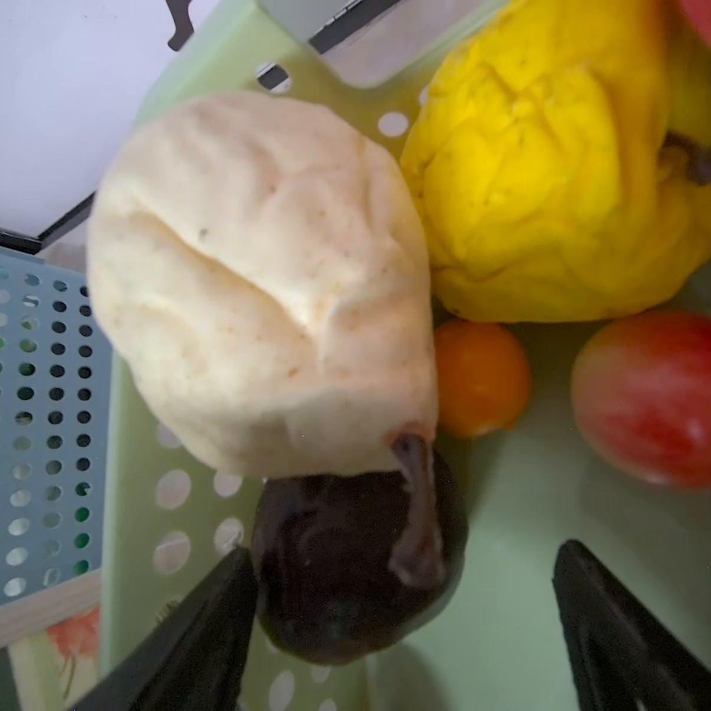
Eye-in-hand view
### Quick one: depth of the dark fruit @ x=339, y=605? Report lengths in centimetres. Round it.
8

### The dark fruit @ x=339, y=605 is on the left or the right of the end effector?
left

